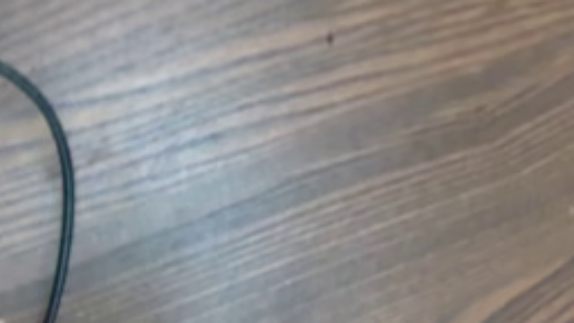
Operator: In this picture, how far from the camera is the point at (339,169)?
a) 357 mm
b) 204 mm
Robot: a
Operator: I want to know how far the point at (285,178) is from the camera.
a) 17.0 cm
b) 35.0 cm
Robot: b
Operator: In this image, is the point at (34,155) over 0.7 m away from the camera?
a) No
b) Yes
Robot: a
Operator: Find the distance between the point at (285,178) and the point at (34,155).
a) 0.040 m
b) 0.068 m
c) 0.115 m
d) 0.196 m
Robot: c
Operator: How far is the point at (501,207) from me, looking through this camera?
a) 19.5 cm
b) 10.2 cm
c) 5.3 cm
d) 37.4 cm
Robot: d
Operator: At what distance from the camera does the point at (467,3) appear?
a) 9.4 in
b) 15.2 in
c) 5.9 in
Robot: b
